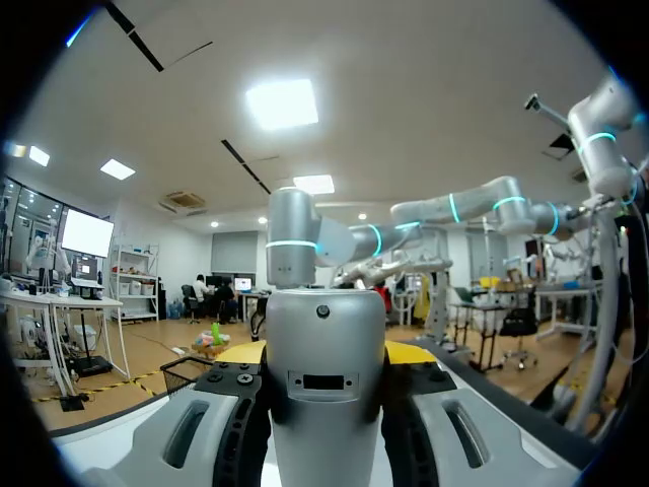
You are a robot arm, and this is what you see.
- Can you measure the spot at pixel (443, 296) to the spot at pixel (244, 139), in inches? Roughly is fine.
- About 114 inches apart.
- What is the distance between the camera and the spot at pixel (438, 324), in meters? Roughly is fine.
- Its depth is about 2.03 meters.
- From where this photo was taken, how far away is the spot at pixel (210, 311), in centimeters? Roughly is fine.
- About 450 centimeters from the camera.
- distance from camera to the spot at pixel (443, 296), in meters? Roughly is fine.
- I'd estimate 2.09 meters.
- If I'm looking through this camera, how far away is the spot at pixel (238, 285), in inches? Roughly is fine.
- Roughly 191 inches.
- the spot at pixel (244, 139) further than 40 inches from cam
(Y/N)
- Y
